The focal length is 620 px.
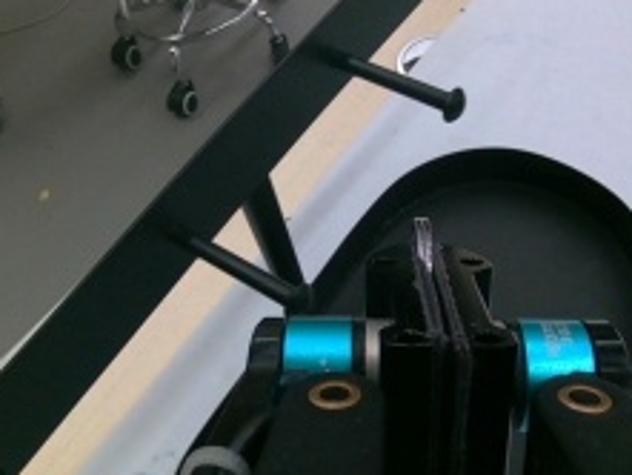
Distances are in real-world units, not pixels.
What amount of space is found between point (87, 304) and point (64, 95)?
1.467 m

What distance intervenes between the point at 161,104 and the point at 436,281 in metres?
1.393

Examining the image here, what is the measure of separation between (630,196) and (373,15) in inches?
8.96

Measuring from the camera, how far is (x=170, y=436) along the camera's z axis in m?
0.321

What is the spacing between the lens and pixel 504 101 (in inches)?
15.29

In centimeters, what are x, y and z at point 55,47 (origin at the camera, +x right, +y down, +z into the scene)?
(-62.3, -45.7, 156.6)

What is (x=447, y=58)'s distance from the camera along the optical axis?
41.5 centimetres

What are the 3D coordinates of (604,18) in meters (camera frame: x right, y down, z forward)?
(0.195, -0.147, 0.410)

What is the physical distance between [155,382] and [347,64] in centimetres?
22.7

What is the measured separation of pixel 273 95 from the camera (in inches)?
6.54

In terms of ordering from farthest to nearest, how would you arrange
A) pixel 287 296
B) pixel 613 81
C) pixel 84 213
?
1. pixel 84 213
2. pixel 613 81
3. pixel 287 296

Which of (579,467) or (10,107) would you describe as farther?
(10,107)

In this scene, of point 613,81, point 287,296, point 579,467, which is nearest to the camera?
point 579,467

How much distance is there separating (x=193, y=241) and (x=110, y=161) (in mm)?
1272

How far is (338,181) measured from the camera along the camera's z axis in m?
0.380

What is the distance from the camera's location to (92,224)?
1279mm

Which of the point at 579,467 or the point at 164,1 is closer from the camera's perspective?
the point at 579,467

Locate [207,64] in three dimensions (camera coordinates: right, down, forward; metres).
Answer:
(-0.241, -0.389, 1.443)

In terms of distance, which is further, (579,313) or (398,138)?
(398,138)

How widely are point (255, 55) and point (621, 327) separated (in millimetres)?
1252

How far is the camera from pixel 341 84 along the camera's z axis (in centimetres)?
18.5

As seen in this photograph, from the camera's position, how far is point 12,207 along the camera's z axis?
4.385ft

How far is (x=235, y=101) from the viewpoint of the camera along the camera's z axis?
4.509ft
